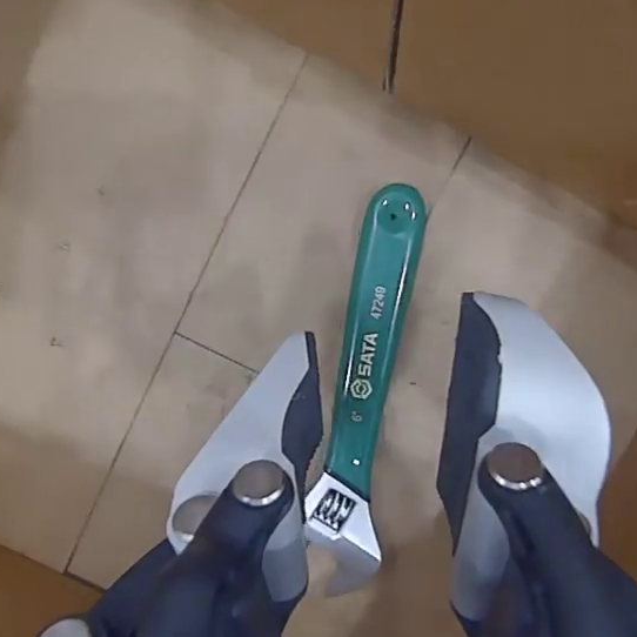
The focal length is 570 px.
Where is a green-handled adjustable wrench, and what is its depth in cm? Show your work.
Pixel: (340, 520)
Edges: (334, 593), (389, 186)
Apparent span = sqrt((389 - 334)**2 + (593 - 186)**2) = 411 px
Actual span ~ 15.6 cm
Depth = focal length * actual span / apparent span = 570 * 15.6 / 411 = 21.6 cm
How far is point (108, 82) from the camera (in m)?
0.19
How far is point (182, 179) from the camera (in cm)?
20.1
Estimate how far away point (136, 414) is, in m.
0.22
